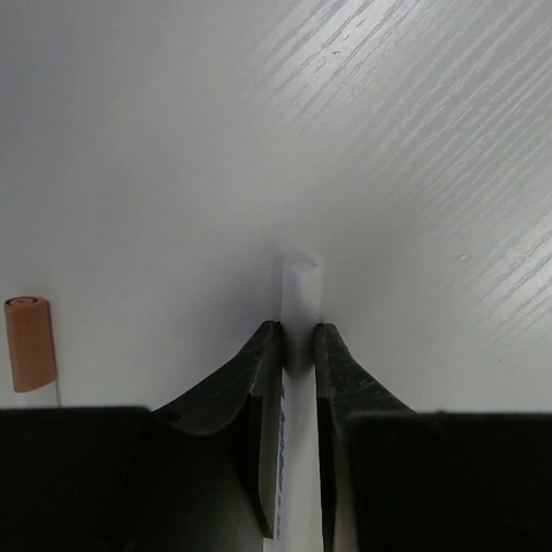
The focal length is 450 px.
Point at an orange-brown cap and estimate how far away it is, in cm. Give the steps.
Pixel: (27, 313)
Opposite edges: (25, 297), (35, 387)
Size in the image = √((35 - 25)² + (387 - 297)²) = 91 px
Physical size ≈ 3.1 cm
Distance from the camera = focal length × physical size / size in the image = 450 × 3.1 / 91 = 15.3 cm
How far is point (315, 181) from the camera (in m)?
0.132
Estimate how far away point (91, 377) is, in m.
0.153
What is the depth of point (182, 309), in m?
0.145
